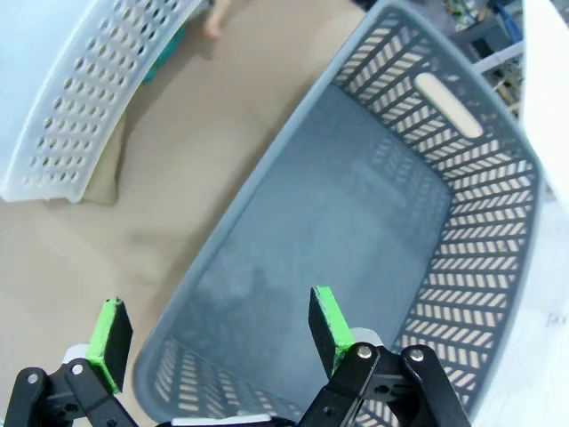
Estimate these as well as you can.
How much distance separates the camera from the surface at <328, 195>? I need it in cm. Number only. 28.8
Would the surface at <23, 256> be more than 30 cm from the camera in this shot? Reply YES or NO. NO
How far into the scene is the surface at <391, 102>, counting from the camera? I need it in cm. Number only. 28.4
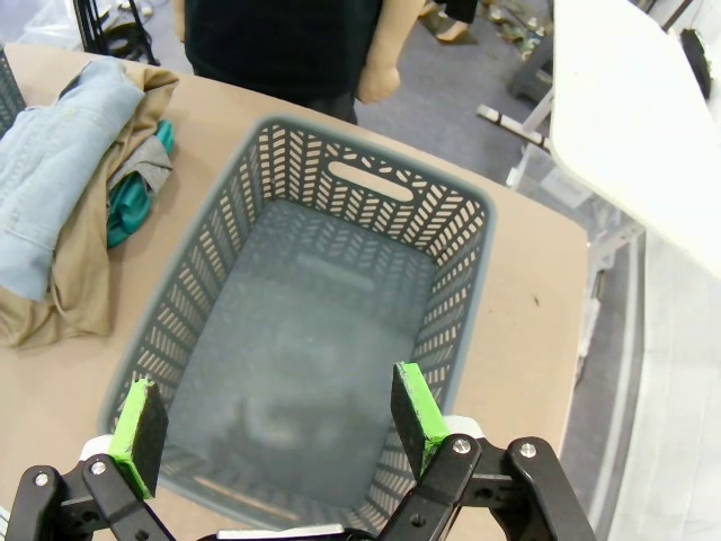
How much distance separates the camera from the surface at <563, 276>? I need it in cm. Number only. 46.8
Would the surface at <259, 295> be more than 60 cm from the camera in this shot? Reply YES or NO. NO
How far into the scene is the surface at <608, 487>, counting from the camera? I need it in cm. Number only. 122.0
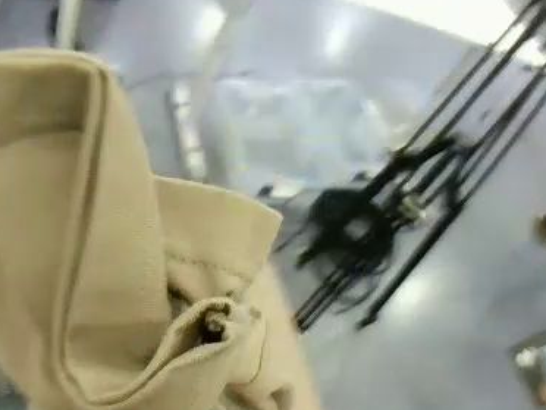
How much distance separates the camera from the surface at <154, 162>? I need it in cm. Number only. 189.5
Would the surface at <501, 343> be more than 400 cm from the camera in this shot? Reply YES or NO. NO
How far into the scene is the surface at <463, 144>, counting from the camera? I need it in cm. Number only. 113.6
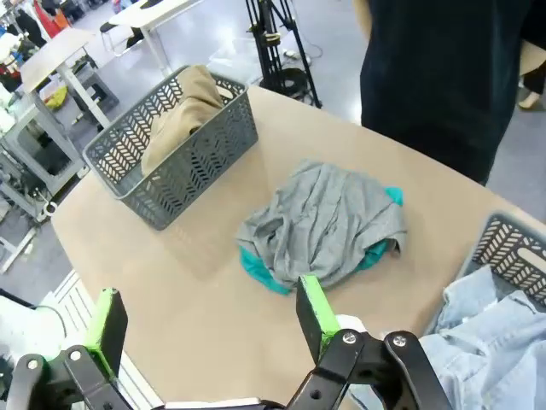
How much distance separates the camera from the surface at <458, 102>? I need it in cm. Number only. 44.6
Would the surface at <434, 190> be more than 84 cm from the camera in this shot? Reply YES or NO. NO
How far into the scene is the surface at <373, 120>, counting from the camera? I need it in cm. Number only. 63.1
